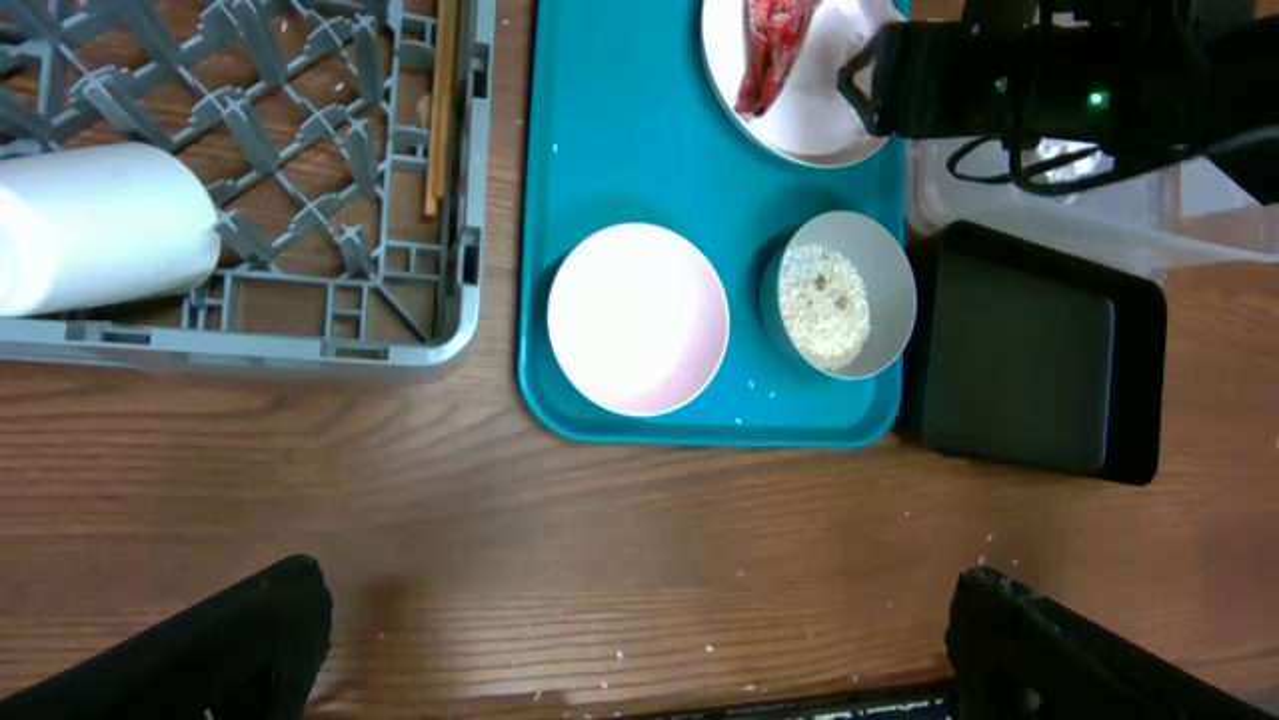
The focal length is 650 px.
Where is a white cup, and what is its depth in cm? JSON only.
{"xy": [100, 229], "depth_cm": 26.9}
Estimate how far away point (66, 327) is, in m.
0.26
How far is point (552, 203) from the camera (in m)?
0.44
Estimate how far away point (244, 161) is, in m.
0.38
